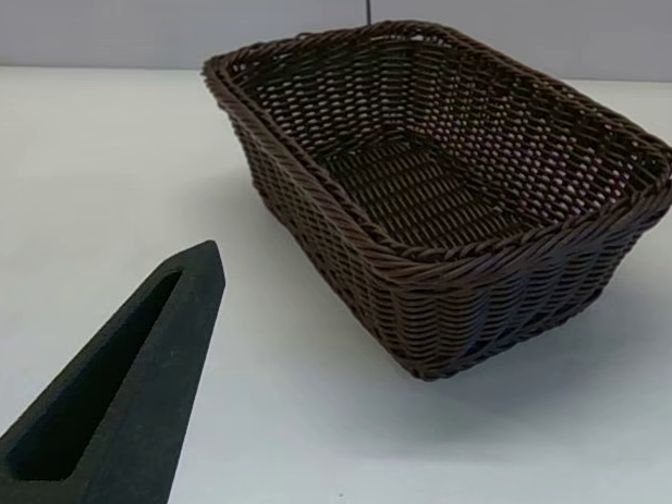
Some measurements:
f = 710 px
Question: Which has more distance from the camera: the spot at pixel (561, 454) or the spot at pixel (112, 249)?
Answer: The spot at pixel (112, 249) is the more distant one.

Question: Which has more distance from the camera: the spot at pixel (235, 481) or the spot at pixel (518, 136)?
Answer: The spot at pixel (518, 136) is the more distant one.

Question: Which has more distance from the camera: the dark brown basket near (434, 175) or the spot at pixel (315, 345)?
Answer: The dark brown basket near (434, 175) is the more distant one.

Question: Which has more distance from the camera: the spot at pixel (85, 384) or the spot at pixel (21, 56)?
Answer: The spot at pixel (21, 56) is the more distant one.

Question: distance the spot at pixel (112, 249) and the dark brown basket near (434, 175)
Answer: Around 22.7 cm.

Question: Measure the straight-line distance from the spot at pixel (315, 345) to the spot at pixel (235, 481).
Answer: Best guess: 9.3 cm.

